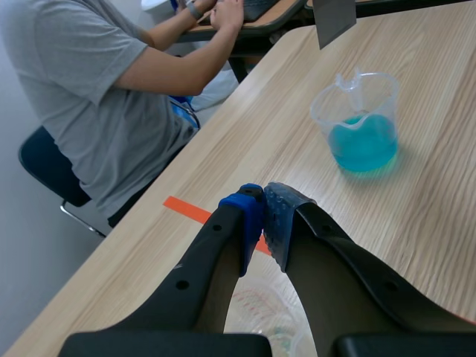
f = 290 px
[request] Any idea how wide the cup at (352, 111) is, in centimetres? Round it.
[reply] 8 cm
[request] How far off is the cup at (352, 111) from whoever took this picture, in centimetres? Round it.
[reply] 38 cm
